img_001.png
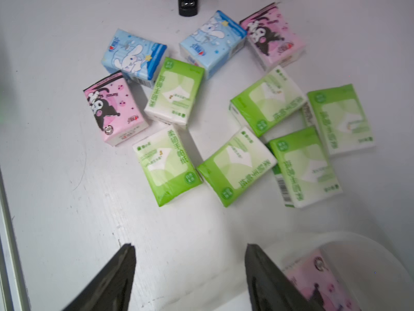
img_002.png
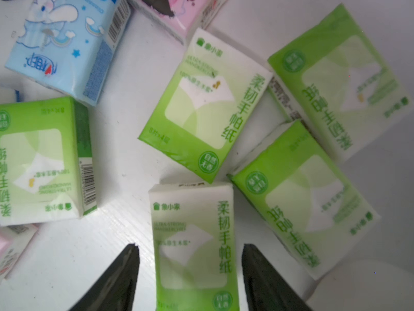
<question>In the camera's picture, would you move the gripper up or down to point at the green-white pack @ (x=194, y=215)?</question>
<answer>Up from the camera's view.</answer>
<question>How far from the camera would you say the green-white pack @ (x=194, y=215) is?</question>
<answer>Somewhere near 9.3 cm.</answer>
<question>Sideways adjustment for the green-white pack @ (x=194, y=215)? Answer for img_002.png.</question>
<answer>I'd say 0.4 cm to the right.</answer>
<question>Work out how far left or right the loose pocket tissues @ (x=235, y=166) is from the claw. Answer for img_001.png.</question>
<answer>About 5.3 cm to the right, I think.</answer>
